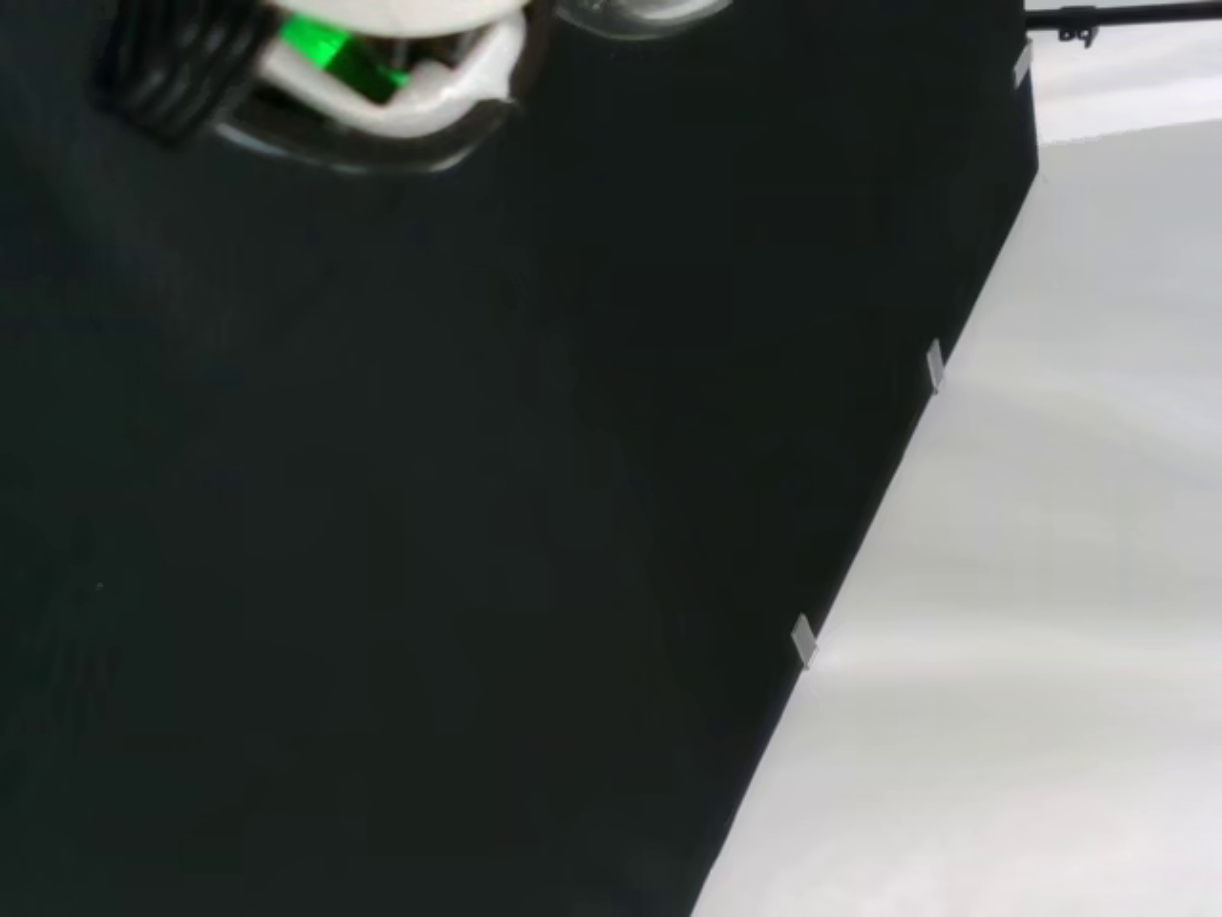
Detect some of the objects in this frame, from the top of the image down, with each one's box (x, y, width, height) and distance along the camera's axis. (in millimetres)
1. white backdrop: [1027, 0, 195, 143], 1110 mm
2. white backdrop: [697, 124, 525, 793], 745 mm

